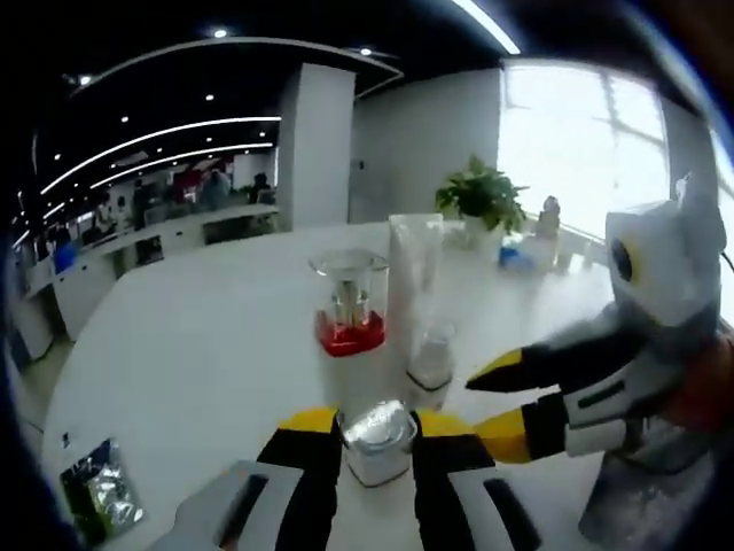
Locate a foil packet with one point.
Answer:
[101, 487]

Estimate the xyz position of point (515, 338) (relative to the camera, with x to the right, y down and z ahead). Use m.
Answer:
(0.227, 0.067, 0.353)

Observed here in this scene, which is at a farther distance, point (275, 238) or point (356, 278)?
point (275, 238)

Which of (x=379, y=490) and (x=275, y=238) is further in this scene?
(x=275, y=238)

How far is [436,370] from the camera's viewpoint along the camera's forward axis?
0.156 m

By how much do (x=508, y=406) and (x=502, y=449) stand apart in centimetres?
16.3

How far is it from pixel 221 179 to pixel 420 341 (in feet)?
14.116

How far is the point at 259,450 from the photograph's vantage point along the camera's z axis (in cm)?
17.1

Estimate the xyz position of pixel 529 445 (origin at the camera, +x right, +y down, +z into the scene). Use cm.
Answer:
(7.7, 7.6, 8.9)

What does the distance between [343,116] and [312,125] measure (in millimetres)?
388

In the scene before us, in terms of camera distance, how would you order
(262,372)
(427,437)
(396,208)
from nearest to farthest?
(427,437)
(262,372)
(396,208)

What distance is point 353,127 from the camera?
9.436 ft

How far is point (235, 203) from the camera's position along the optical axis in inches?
116.25

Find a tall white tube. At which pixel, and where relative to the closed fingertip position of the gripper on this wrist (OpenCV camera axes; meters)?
[413, 270], offset (0.024, -0.067, 0.022)

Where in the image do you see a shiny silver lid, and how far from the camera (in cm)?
(380,436), 8.4 cm

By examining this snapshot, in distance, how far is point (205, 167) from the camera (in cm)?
332.2

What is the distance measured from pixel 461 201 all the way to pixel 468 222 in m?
0.087

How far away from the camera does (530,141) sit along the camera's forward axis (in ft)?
4.841

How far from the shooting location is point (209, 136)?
314.1 cm

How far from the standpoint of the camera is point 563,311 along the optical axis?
1.465 ft
